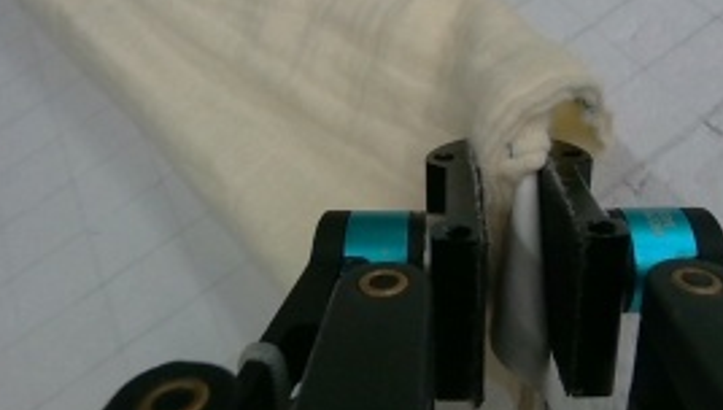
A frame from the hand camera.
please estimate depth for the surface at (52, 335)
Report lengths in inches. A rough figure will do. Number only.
6
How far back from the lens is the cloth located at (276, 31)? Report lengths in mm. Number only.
165
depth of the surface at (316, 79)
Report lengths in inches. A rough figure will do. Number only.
6
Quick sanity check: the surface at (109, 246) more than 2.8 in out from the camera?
yep
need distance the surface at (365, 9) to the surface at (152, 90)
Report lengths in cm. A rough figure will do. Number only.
7
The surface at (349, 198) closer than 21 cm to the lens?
yep
